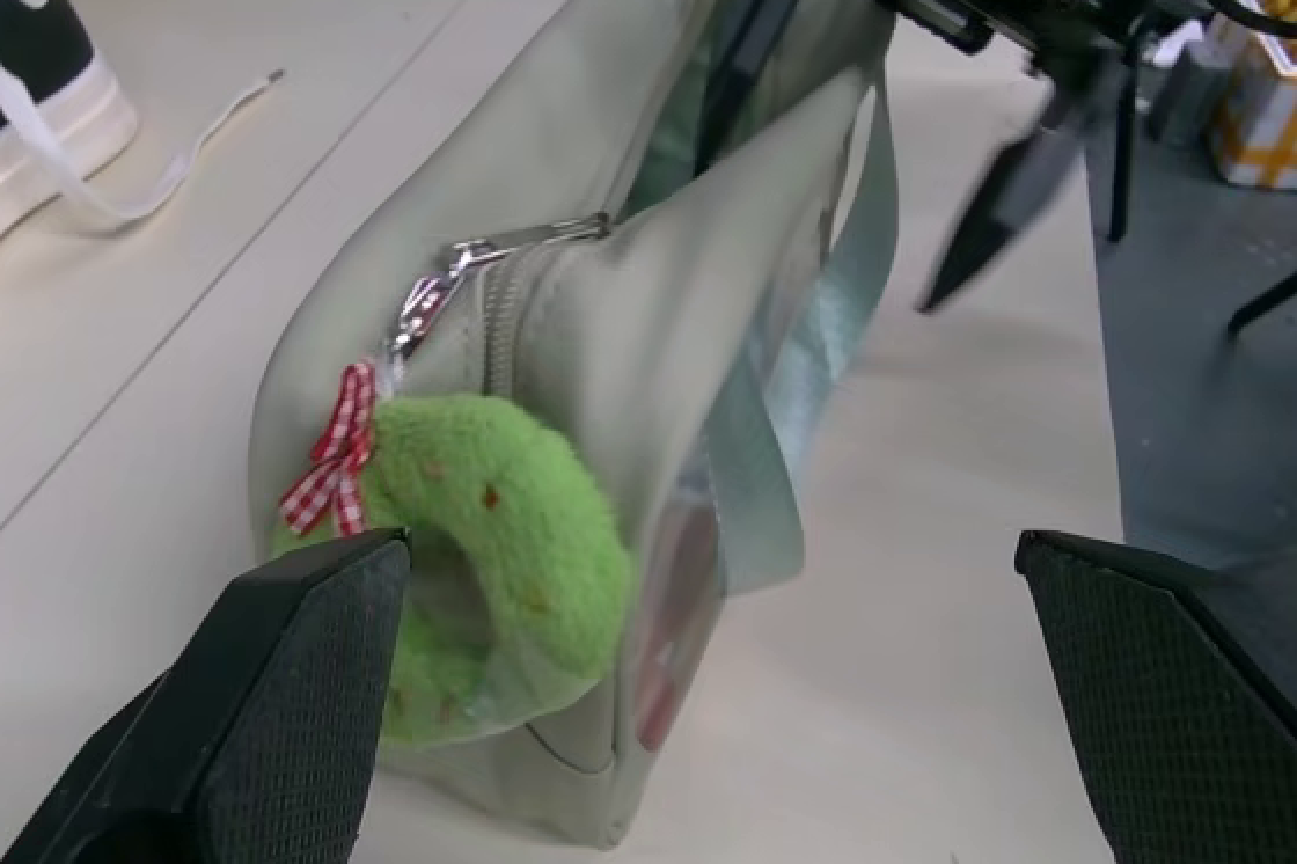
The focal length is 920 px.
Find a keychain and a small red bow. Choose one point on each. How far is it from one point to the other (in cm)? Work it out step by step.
Keychain: at (487, 554), depth ≈ 12.8 cm
Small red bow: at (327, 445), depth ≈ 13.6 cm
Offset in the image plane ≈ 3.0 cm
Depth offset = 13.6 − 12.8 = 0.8 cm
Distance = √(offset in the image plane² + depth offset²) = √(3.0² + 0.8²) = 3.1 cm
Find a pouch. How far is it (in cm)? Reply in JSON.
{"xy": [661, 311], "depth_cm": 14.9}
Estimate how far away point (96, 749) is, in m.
0.06
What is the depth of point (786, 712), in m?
0.27
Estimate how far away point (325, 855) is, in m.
0.08
